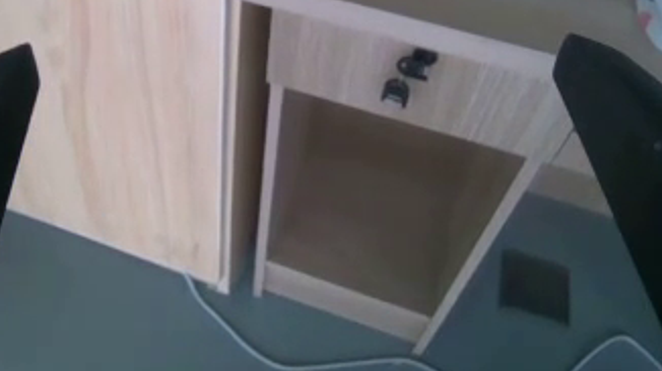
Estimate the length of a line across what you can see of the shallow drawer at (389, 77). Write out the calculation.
True size ≈ 26.8 cm
Endpoints: (270, 44), (549, 122)
Apparent size = √((549 - 270)² + (122 - 44)²) = 290 px
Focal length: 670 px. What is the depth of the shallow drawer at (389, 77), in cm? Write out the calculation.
Distance = focal length × true size / apparent size = 670 × 26.8 / 290 = 61.9 cm
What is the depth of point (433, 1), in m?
0.583
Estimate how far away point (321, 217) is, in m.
1.069
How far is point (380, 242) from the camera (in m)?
1.044
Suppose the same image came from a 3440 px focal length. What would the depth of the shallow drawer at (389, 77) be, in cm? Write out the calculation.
Distance = focal length × true size / apparent size = 3440 × 26.8 / 290 = 317.9 cm
